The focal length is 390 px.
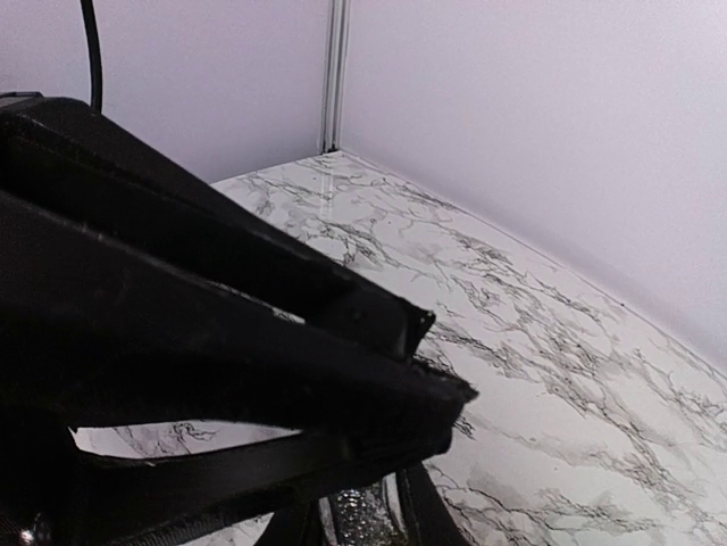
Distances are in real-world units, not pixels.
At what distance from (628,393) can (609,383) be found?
2.6 cm

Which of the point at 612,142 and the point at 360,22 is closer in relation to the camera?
the point at 612,142

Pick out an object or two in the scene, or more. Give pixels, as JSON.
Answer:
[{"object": "glittery bottle", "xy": [361, 526]}]

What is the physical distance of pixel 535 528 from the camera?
225 millimetres

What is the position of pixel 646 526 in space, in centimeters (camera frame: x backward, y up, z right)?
(-21.2, -21.2, 24.3)

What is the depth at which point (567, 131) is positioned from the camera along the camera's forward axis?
0.462 metres

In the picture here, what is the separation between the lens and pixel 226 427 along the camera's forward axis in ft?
0.924

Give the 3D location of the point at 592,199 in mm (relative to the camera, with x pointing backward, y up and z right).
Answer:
(-468, 97, 330)

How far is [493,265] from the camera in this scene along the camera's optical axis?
49.4 centimetres

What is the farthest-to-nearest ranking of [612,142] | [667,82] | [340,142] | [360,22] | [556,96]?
[340,142]
[360,22]
[556,96]
[612,142]
[667,82]

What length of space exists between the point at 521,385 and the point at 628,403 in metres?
0.128

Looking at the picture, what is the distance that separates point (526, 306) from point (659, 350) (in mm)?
195

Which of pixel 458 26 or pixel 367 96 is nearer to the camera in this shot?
pixel 458 26

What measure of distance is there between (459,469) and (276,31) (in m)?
0.716

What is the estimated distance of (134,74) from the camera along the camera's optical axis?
0.487 m

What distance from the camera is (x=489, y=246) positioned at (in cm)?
53.1

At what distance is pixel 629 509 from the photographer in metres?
0.228

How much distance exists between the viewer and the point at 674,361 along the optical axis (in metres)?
0.367
